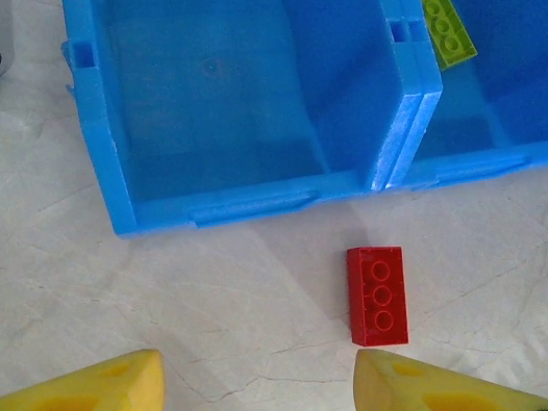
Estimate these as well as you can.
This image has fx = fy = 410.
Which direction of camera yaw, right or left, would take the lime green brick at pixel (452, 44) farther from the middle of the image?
Left.
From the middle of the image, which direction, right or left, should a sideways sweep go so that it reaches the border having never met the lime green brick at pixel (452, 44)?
Left.
